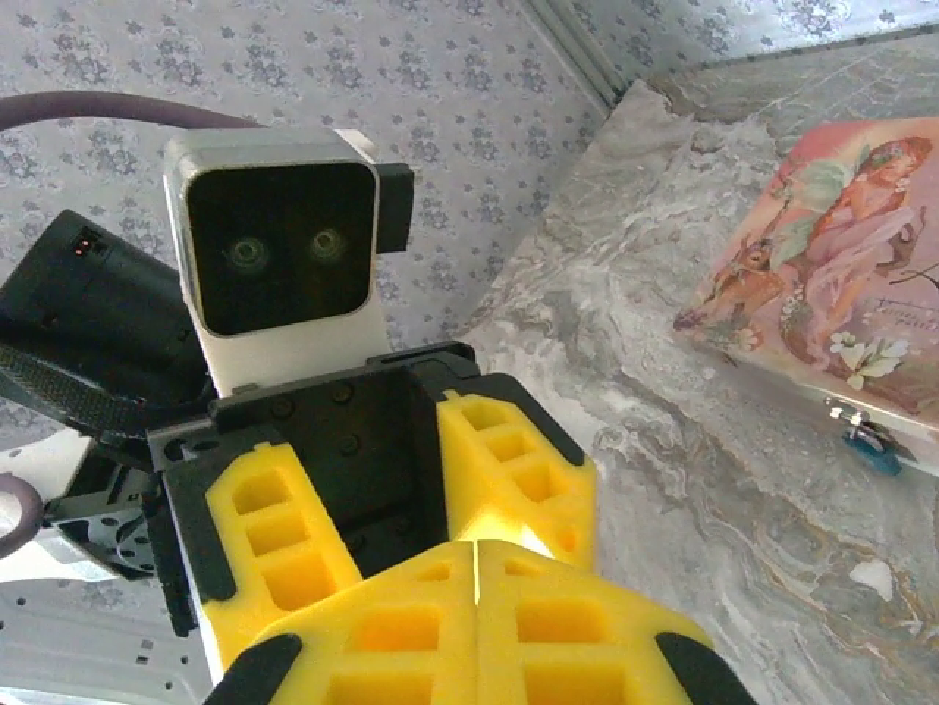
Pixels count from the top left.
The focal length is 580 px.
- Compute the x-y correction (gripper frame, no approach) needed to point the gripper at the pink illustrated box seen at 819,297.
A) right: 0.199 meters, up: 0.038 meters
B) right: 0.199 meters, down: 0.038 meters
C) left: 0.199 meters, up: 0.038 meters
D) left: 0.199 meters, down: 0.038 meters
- B)
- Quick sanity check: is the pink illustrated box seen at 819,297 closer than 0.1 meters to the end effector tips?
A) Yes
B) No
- B)
